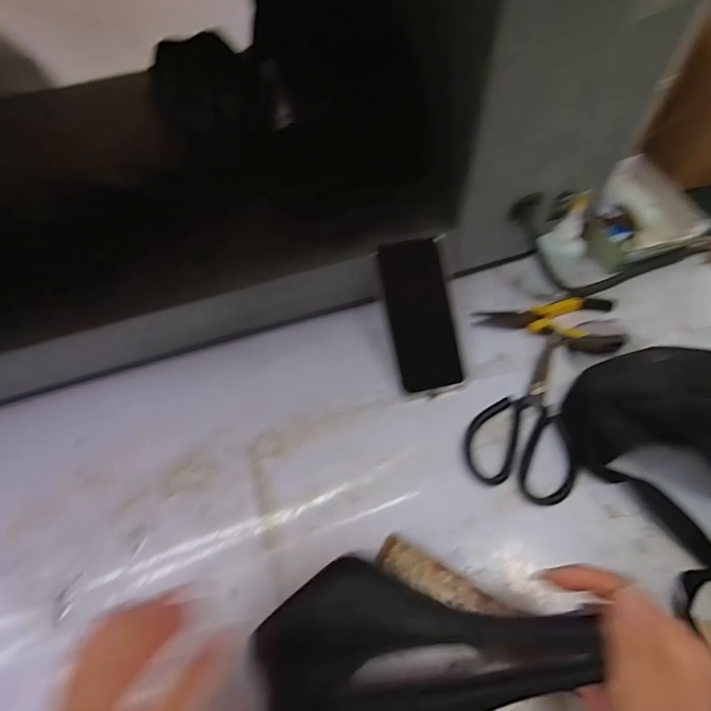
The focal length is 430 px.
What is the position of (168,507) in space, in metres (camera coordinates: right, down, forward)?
(-0.177, 0.143, 0.408)

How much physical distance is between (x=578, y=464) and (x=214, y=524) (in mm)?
351

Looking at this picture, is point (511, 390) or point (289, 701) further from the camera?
point (511, 390)

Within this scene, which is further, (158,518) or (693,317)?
(693,317)

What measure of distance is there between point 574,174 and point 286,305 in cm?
33.9

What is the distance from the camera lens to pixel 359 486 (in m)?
0.415

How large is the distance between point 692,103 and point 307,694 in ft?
7.019

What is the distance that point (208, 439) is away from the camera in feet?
1.445

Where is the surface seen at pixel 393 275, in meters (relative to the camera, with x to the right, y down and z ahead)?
(0.039, -0.083, 0.445)

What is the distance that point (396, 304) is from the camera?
45.0 cm

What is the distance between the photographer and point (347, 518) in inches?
15.77

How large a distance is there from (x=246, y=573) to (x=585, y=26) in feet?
1.735

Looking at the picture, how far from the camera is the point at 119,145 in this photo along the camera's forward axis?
49.6cm

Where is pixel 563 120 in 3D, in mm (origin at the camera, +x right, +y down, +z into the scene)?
(195, -221, 406)

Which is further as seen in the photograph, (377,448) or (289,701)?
(377,448)

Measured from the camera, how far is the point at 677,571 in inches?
14.12

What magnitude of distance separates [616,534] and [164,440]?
0.432m

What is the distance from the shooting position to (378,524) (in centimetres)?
39.9

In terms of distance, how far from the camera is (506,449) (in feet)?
1.382

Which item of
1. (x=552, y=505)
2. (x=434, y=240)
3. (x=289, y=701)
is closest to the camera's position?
(x=289, y=701)

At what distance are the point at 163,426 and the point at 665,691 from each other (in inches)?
17.10

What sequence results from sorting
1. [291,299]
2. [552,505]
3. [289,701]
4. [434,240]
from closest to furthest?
[289,701] < [552,505] < [434,240] < [291,299]

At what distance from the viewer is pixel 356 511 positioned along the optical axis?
0.404 metres
